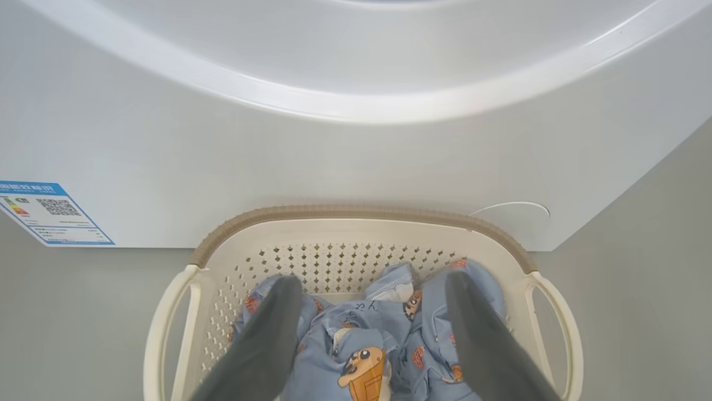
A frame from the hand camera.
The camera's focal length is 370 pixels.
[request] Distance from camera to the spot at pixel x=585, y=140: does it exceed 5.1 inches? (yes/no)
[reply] yes
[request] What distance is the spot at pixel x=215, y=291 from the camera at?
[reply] roughly 12.3 inches
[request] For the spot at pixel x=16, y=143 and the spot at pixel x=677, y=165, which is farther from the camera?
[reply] the spot at pixel x=677, y=165
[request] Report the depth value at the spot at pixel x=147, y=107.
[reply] roughly 10.1 inches
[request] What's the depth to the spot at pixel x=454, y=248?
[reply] roughly 14.2 inches
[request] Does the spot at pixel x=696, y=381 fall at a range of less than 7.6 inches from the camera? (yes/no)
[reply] no
